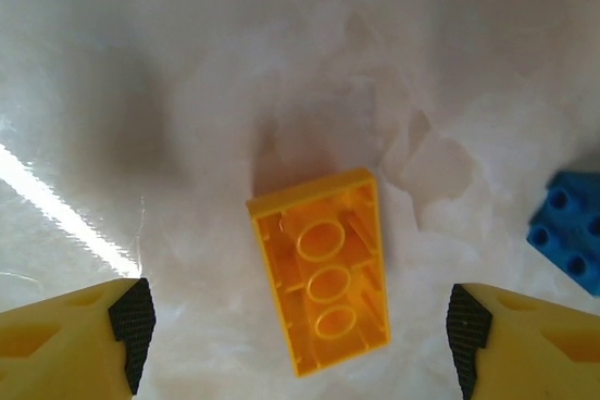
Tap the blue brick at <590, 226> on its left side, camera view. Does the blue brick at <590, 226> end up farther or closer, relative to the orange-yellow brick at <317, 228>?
farther
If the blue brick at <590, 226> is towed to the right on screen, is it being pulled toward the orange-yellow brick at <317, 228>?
no
